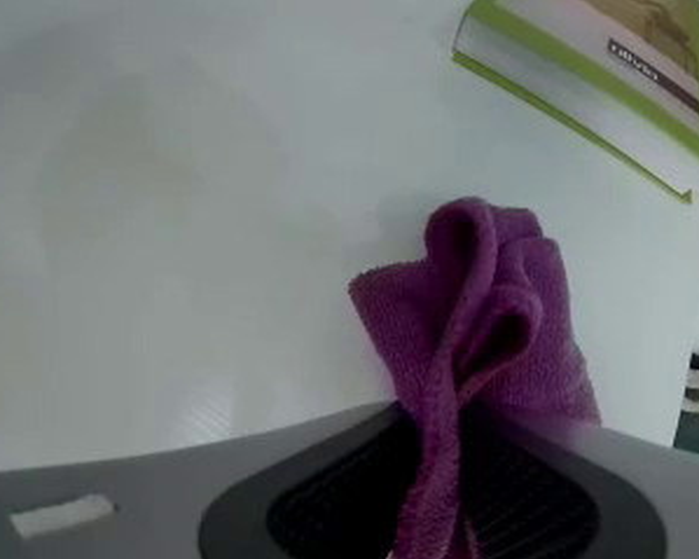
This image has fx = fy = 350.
Question: Which is farther from the spot the photo was taken from, the bench located at (150, 181) or the purple cloth located at (478, 312)?
Answer: bench

Question: Find the depth of the point at (478, 515). Use millimeters. Just the number.
Answer: 96

Question: Find which of the point at (489, 64) and the point at (466, 396) lies farther from the camera.
Answer: point at (489, 64)

Question: Work out how far the point at (398, 422) is from the camera's viewpoint. Use millimeters. Just the number.
Answer: 96

Question: Can you estimate how far the purple cloth located at (478, 312) is from the point at (489, 64), in millimeters? Just the number.
Answer: 131

Question: How far from the camera would you say the point at (328, 408) is, in millimeters? Just the number.
Answer: 121

Question: Range to the point at (499, 33), in millimeters? Just the number.
Answer: 128

Question: So how far away from us is the point at (679, 104) in this picture, in millimeters? Just the number.
Answer: 117

